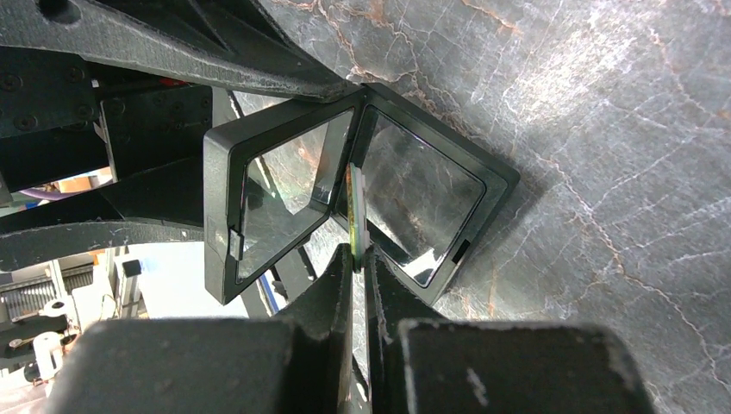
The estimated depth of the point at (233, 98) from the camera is 28.3 cm.
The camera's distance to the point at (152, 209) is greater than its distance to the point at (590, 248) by 4.3 cm.
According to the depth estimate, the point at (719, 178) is 9.2 cm from the camera.
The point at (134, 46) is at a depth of 10.8 cm.
